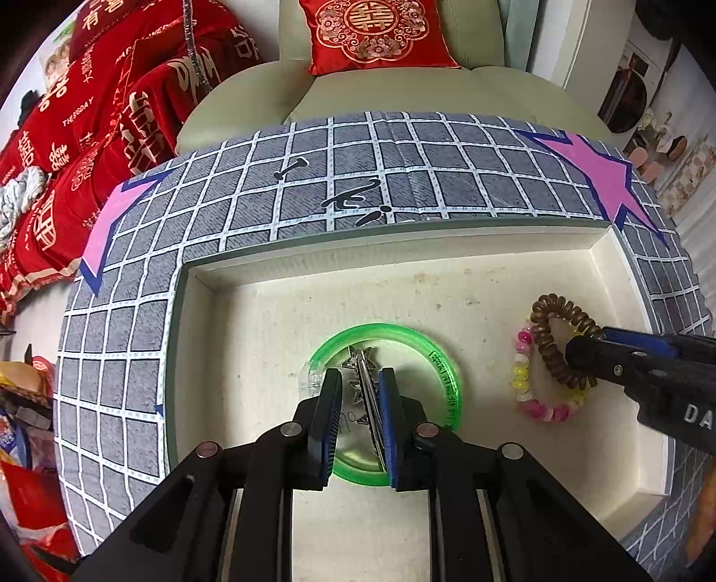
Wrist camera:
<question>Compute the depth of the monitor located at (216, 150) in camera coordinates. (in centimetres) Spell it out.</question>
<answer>Monitor not visible.</answer>
<question>Point to the tray.</question>
<answer>(251, 287)</answer>
<question>Where in the image can you see a star hair clip?</question>
<answer>(365, 394)</answer>
